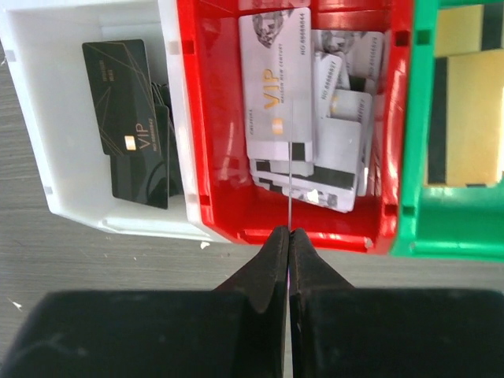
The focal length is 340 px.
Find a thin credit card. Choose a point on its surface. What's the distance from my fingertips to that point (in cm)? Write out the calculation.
Where the fingertips would meet: pixel (287, 234), depth: about 14.9 cm
Thin credit card: pixel (116, 59), depth: about 24.8 cm
Ahead = object depth - fingertip depth = 24.8 - 14.9 = 9.9 cm
Right of the fingertips: about -12.8 cm
Down from the fingertips: about -11.6 cm
Total distance = sqrt(ahead^2 + right^2 + down^2) = sqrt(9.9^2 + (-12.8)^2 + (-11.6)^2) = 19.9 cm
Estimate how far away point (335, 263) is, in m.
0.298
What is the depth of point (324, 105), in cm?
22.9
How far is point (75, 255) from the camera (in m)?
0.360
